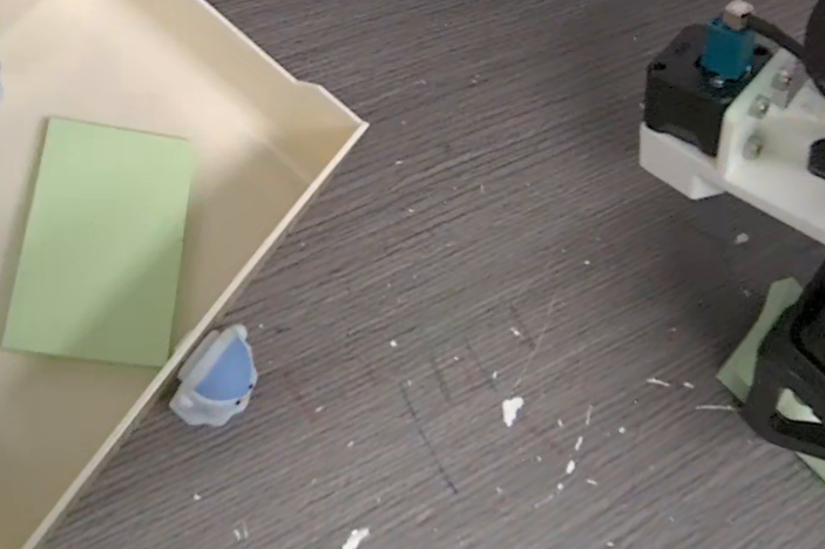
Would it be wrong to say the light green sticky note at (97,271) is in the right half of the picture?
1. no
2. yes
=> 2. yes
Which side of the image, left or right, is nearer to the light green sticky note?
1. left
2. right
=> 1. left
